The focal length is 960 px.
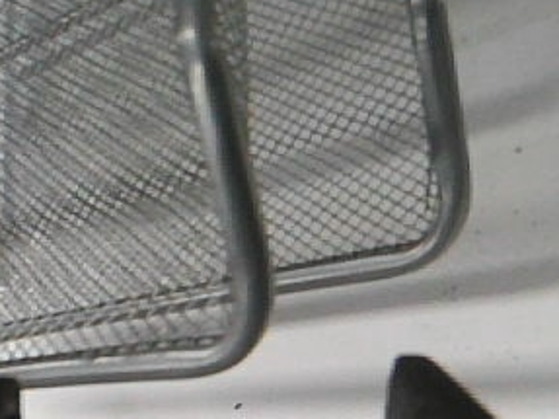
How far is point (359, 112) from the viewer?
0.896 feet

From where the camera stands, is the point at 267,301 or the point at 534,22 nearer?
the point at 267,301

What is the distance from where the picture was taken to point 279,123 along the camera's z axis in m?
0.290

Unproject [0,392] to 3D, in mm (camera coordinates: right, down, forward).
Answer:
(-31, 20, 104)

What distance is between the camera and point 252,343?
0.488 ft

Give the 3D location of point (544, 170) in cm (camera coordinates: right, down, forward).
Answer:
(6.3, -1.0, 23.8)

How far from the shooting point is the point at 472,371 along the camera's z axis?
0.806 ft

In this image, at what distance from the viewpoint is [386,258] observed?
0.688 feet

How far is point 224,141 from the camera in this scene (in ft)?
0.444

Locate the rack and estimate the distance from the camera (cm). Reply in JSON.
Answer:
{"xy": [221, 221], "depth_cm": 14.0}

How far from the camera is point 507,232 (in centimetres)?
24.2

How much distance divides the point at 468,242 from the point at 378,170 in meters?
0.034

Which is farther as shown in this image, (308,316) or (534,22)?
(308,316)

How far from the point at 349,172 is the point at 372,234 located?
0.065 feet

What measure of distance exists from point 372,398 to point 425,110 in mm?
104

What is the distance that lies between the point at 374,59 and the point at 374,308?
69mm

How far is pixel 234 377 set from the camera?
0.300 meters
